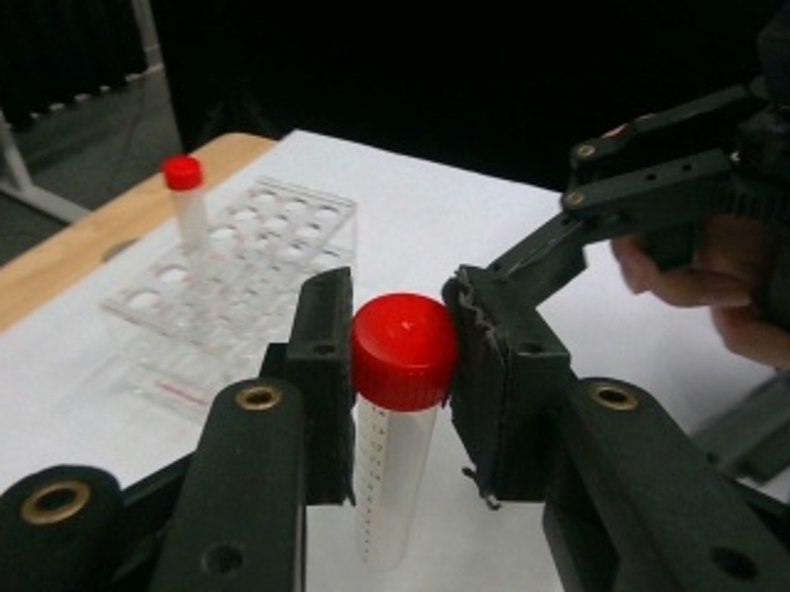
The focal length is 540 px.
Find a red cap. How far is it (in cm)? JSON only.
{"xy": [406, 349], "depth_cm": 8.4}
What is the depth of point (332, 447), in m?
0.078
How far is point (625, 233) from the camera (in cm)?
18.0
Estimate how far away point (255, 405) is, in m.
0.070
